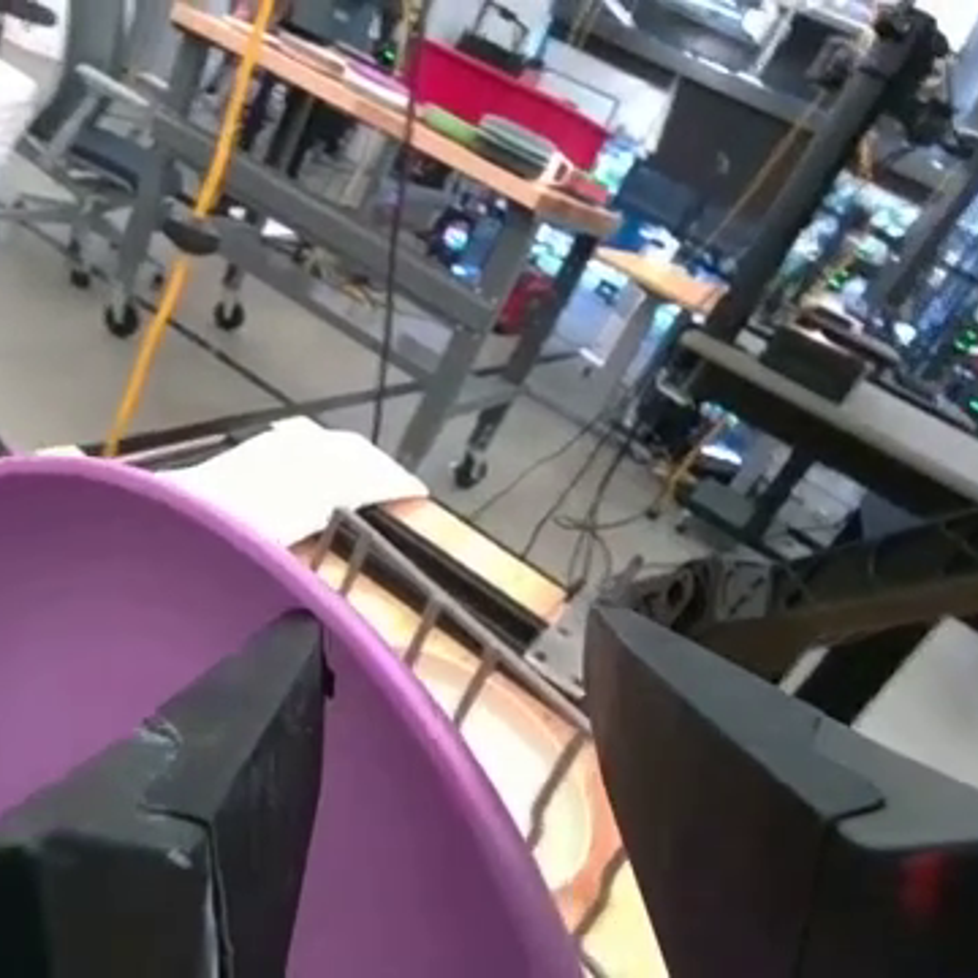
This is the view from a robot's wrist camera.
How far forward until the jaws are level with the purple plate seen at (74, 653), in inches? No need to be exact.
2

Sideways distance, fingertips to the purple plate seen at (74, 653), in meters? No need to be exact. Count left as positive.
+0.07

